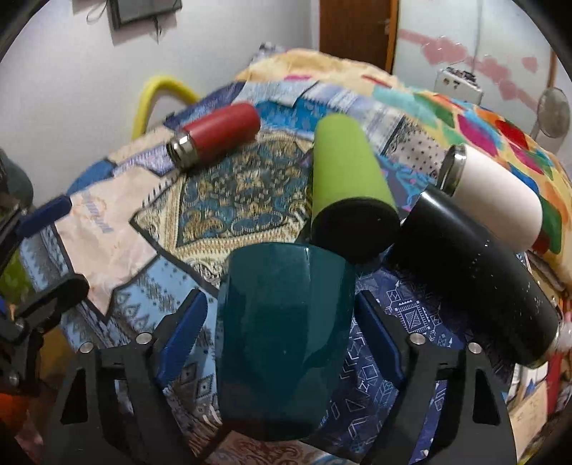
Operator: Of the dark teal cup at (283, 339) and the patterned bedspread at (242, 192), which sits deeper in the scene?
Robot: The patterned bedspread
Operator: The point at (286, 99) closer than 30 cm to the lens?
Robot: No
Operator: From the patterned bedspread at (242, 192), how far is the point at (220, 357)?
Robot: 17.4 cm
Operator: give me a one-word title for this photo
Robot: cups
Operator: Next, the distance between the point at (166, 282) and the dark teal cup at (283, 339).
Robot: 12.4 cm
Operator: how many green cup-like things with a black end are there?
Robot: just one
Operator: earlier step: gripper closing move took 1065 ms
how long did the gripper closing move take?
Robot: 1065 ms
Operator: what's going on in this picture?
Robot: a black gripper is reaching around one of several coloured cup-like containers lying on a colourful patchwork cover.
